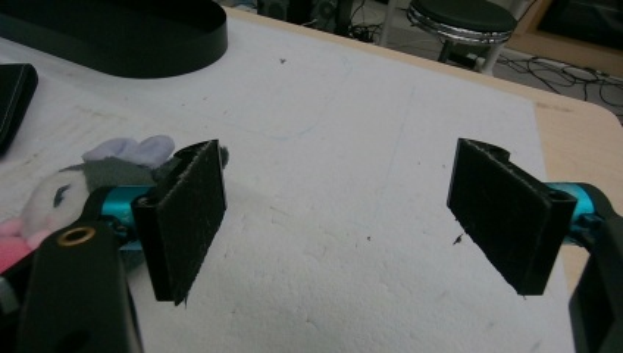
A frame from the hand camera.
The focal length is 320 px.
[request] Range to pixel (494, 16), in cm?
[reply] 94.5 centimetres
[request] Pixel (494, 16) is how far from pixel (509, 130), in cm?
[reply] 85.7 centimetres
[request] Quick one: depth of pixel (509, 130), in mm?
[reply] 299 millimetres
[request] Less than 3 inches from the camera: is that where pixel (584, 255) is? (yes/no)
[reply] No
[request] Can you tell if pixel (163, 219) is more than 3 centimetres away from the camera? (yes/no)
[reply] Yes
